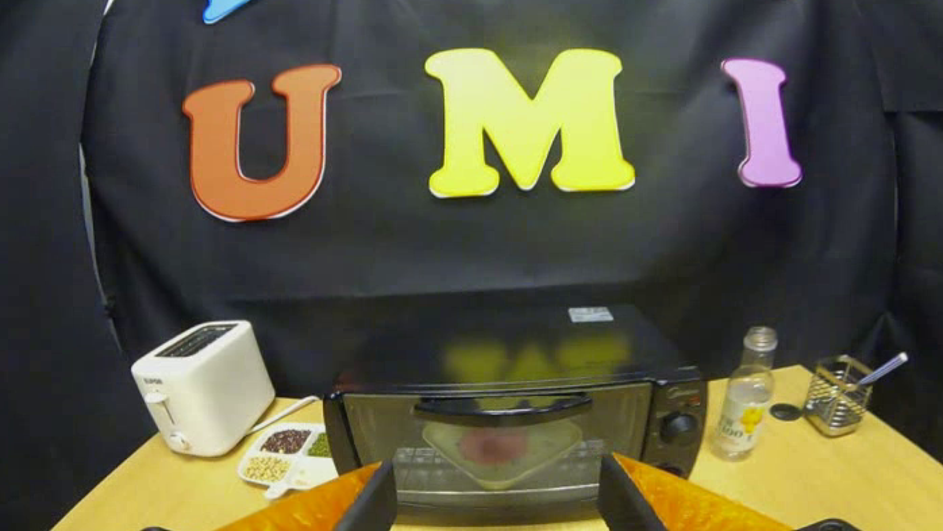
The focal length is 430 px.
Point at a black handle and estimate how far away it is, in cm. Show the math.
Position in the image: (447, 411)
Edges: (414, 414), (588, 408)
Size in pixels = sqrt((588 - 414)^2 + (414 - 408)^2) = 174 px
Actual size ≈ 13.2 cm
Depth = focal length * actual size / size in pixels = 430 * 13.2 / 174 = 32.6 cm
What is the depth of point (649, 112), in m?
0.630
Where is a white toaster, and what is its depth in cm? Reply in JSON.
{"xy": [201, 377], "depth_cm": 43.0}
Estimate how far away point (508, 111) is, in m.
0.622
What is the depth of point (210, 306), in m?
0.646
